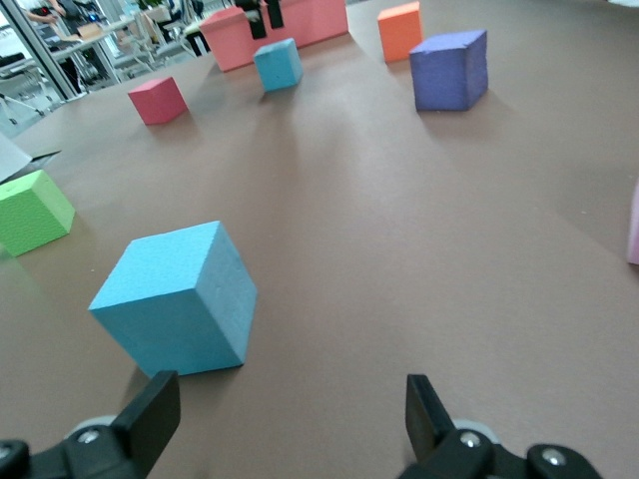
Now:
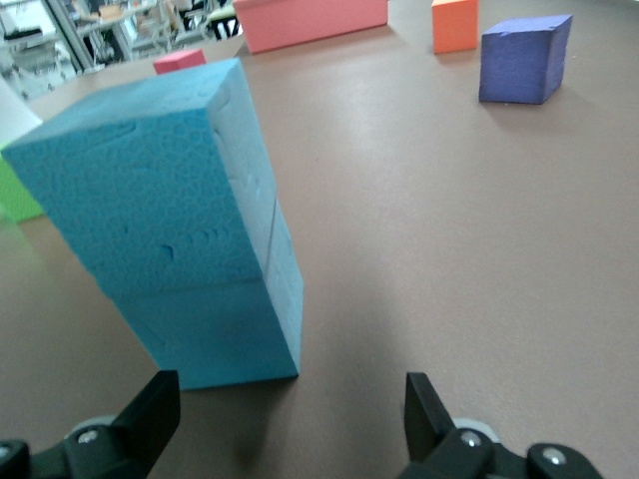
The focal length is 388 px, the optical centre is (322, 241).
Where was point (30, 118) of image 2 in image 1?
[19, 155]
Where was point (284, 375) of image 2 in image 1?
[229, 366]
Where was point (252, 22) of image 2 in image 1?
[219, 42]
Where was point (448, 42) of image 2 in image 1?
[396, 51]
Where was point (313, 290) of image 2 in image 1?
[261, 296]
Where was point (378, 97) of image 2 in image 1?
[332, 111]
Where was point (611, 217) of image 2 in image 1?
[501, 213]
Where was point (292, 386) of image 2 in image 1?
[237, 373]
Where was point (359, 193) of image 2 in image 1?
[306, 206]
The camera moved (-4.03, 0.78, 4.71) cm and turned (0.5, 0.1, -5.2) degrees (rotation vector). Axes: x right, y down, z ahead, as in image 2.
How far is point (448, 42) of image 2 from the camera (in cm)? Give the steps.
In image 1: (396, 51)
Lens distortion: small
Corrected for the turn = (396, 51) rotated by (-0.5, -0.1, 5.2) degrees = (412, 63)
Shift in x = 412 - 448 = -36 px
Pixels from centre = 412 - 322 = 90 px
Depth = (focal length * move right - pixels from centre * move ahead) / shift = (388 * (-4.03) - 90 * 4.71) / (-36) = (-1563.64 - 423.9) / (-36) = -1987.54 / (-36) = 55.2 cm
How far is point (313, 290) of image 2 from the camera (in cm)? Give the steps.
In image 1: (261, 296)
Lens distortion: small
Corrected for the turn = (261, 296) rotated by (-0.5, -0.1, 5.2) degrees = (255, 294)
Shift in x = 255 - 313 = -58 px
Pixels from centre = 255 - 322 = -67 px
Depth = (focal length * move right - pixels from centre * move ahead) / shift = (388 * (-4.03) - (-67) * 4.71) / (-58) = (-1563.64 - (-315.57)) / (-58) = -1248.07 / (-58) = 21.5 cm
